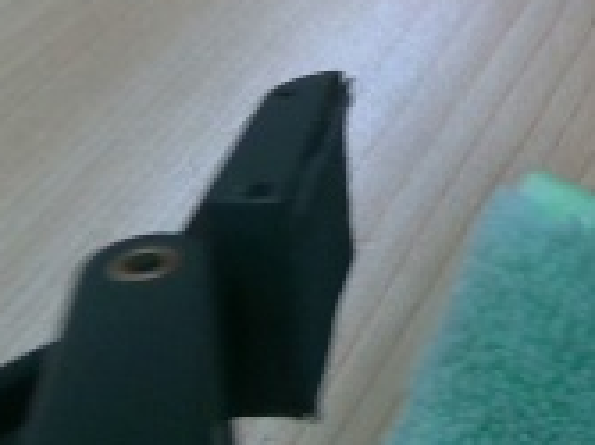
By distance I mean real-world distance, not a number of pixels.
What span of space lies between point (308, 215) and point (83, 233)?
0.340ft

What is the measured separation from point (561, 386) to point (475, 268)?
0.031 metres

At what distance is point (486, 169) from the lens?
180 millimetres

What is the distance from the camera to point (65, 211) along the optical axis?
18.3 cm

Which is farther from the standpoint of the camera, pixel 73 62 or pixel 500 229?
pixel 73 62

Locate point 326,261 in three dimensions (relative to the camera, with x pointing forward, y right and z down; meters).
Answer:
(0.099, 0.004, 0.005)

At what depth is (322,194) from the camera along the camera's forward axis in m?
0.094

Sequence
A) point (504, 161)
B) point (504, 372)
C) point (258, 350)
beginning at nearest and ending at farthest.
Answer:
point (258, 350) → point (504, 372) → point (504, 161)

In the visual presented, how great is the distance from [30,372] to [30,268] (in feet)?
0.334

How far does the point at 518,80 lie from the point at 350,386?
84mm

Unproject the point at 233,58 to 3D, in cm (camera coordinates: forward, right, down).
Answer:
(19.2, -1.5, -4.0)

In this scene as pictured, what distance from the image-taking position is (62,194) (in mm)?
184

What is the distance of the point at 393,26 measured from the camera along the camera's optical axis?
0.192 meters

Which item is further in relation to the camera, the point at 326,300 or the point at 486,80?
the point at 486,80

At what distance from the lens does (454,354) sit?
166 millimetres

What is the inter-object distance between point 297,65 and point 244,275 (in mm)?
114

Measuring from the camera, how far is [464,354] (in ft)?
0.540

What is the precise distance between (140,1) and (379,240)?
0.276 feet

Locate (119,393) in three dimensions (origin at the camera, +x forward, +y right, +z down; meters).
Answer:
(0.067, -0.014, 0.013)

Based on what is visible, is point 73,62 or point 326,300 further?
point 73,62

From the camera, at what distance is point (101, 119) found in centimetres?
18.9

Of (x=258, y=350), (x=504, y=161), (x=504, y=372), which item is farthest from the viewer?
(x=504, y=161)

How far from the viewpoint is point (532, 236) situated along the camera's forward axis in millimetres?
168
